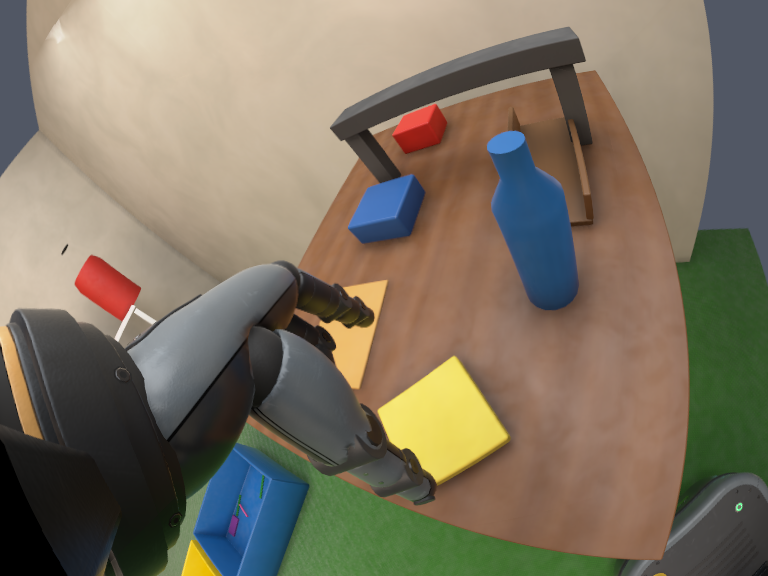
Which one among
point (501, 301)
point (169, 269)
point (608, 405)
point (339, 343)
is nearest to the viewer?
point (608, 405)

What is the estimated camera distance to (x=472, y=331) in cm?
28.1

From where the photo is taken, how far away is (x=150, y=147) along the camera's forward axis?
1.158m

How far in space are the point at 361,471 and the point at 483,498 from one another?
0.502 feet

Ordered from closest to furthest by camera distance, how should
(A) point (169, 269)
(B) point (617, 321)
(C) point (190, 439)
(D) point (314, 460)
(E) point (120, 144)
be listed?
(C) point (190, 439) < (D) point (314, 460) < (B) point (617, 321) < (E) point (120, 144) < (A) point (169, 269)

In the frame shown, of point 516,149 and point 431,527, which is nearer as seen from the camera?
point 516,149

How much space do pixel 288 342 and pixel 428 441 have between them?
191 millimetres

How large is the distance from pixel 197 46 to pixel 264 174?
600 millimetres

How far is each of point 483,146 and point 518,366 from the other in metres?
0.352

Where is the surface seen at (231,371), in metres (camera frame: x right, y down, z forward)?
(-0.036, 0.020, 0.065)

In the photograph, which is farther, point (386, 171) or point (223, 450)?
point (386, 171)

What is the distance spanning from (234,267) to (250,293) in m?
2.442

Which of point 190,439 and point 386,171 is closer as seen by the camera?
point 190,439

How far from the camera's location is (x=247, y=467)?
53.89 inches

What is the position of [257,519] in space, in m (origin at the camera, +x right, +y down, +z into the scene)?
(-0.505, 0.924, 0.921)

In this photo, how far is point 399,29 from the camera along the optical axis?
53.3cm

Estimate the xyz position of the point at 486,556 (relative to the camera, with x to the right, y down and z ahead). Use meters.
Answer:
(0.312, 0.818, 0.655)

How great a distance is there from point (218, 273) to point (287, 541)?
88.89 inches

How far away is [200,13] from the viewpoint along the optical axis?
530 mm

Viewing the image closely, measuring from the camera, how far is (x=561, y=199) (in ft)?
0.543

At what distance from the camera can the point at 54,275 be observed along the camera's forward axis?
1473mm

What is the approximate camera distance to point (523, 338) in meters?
0.247

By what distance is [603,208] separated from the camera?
259 millimetres
